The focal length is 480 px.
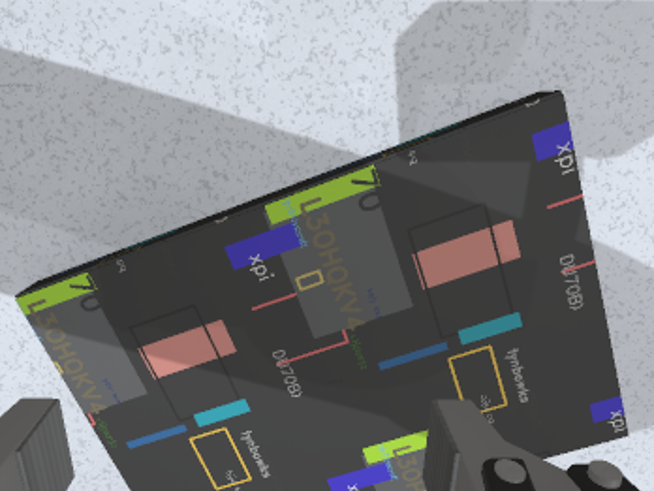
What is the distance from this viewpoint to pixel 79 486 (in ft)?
0.668

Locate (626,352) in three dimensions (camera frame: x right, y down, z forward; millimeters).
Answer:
(116, 42, 196)

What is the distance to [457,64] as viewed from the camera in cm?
16.3

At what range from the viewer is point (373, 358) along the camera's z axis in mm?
174

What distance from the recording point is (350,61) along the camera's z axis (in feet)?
0.528

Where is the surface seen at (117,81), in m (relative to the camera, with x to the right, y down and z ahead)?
(-0.071, -0.054, 0.158)

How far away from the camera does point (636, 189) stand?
178 millimetres

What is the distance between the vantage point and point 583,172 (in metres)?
0.175

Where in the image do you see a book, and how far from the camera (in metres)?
(342, 330), 0.171 metres

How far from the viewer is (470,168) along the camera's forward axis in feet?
0.515

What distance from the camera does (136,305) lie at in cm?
16.4
